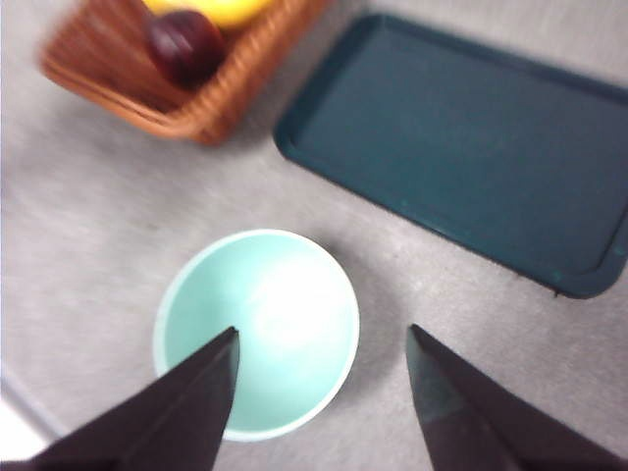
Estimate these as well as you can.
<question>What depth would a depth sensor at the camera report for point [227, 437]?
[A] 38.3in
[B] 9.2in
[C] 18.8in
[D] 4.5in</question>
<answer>B</answer>
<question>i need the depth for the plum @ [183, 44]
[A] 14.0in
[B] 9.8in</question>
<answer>A</answer>
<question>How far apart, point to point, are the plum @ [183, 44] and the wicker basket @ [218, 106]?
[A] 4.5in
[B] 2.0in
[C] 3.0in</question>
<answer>C</answer>
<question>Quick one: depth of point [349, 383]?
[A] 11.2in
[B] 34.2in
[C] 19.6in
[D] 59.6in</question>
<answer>A</answer>
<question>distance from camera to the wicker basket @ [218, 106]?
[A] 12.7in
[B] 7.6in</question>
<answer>A</answer>
